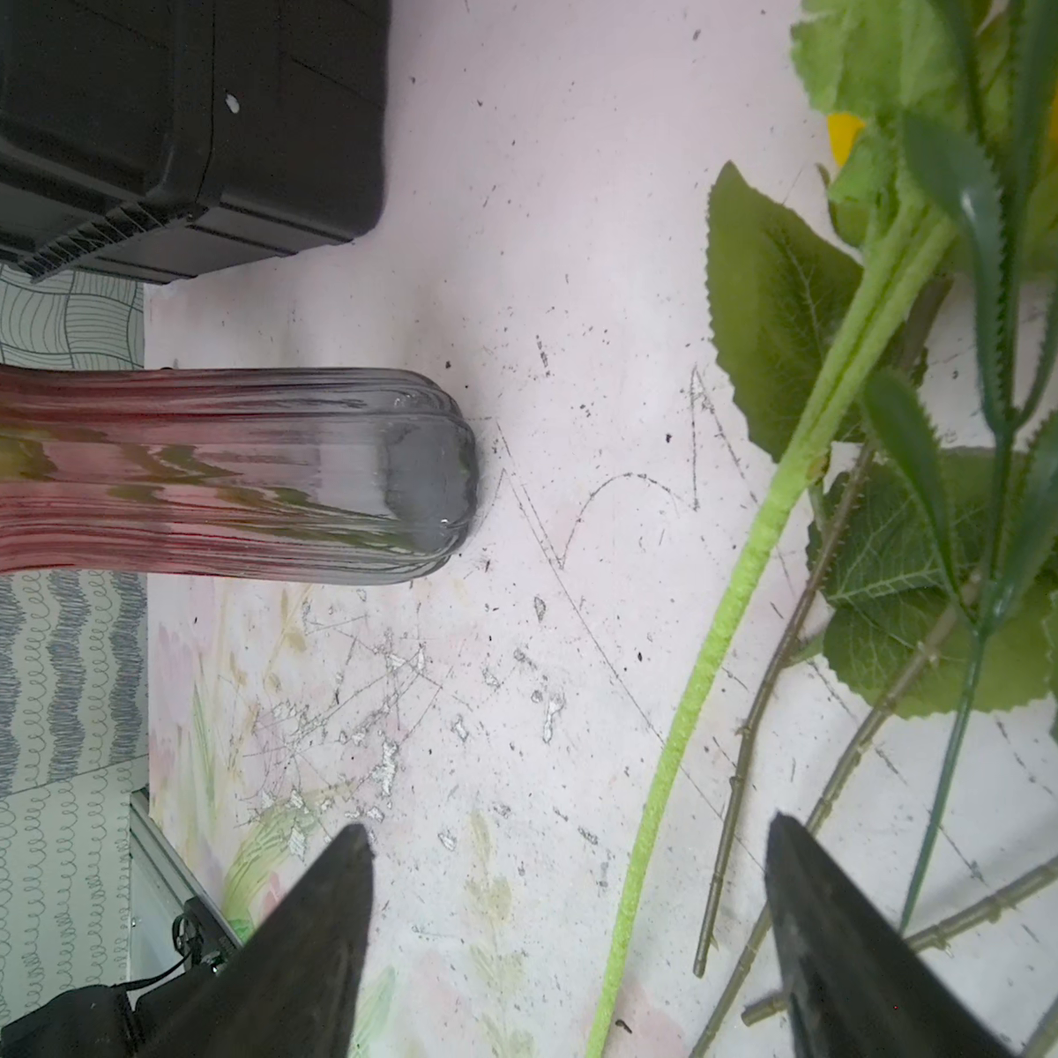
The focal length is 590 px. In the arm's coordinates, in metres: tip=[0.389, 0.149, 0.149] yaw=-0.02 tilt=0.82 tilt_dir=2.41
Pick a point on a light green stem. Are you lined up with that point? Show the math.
Light green stem: at (720, 623)
Going straight down, the gripper lands at: (816, 689)
Gap right in the image ≈ -0.009 m
Gap up in the image ≈ 0.026 m
Image right, in the arm's axes = (cos(yaw), sin(yaw)) = (cos(-0.02), sin(-0.02)) = (1.000, -0.020)
Image up, in the arm's axes = (-sin(yaw), cos(yaw)) = (0.020, 1.000)
Move = gap right × image right + gap up × image up = -0.009 × (1.000, -0.020) + 0.026 × (0.020, 1.000) = (-0.008, 0.026) m
New position = tip + move = (0.389, 0.149) + (-0.008, 0.026) = (0.381, 0.175) m
Distance to move = √((-0.008)² + 0.026²) = 0.027 m
Lined up (within 0.02 m)? 0.027 ≥ 0.02, so no
